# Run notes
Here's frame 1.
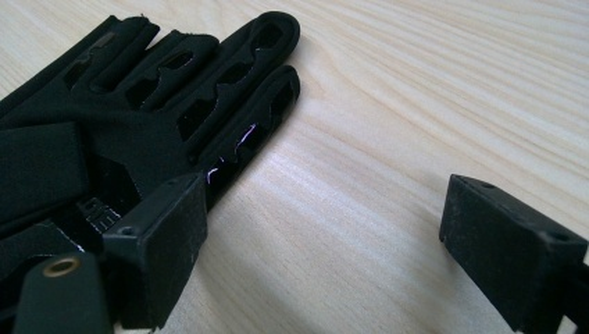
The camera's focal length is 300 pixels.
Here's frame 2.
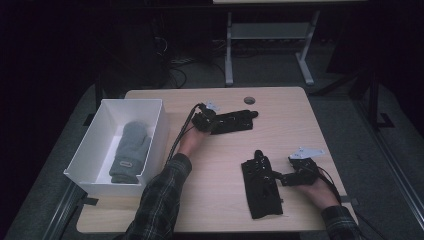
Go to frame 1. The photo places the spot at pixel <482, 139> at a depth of 12.1 centimeters.
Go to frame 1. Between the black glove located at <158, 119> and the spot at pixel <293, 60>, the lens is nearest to the black glove located at <158, 119>.
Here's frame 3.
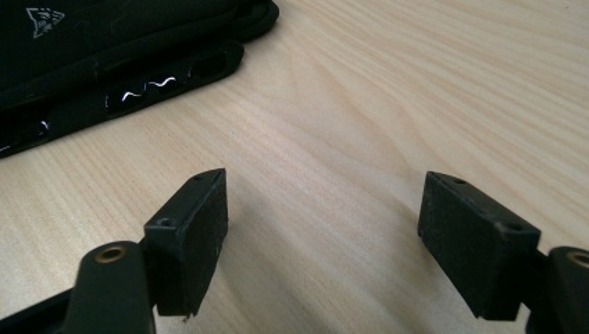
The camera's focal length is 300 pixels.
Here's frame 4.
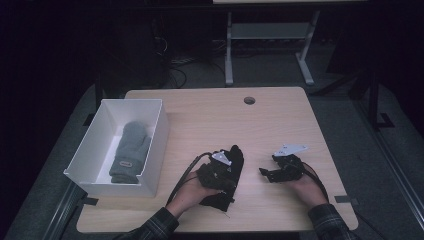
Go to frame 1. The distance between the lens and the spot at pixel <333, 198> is 10.9 centimeters.
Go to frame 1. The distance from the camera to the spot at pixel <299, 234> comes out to 10.3 centimeters.
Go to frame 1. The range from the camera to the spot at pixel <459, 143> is 12.0 centimeters.
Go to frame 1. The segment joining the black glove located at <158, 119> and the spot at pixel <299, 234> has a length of 6.7 centimeters.
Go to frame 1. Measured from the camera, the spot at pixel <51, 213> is 9.3 centimeters away.
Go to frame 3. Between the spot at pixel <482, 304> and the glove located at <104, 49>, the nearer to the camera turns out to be the spot at pixel <482, 304>.
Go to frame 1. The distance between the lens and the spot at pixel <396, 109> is 12.9 centimeters.
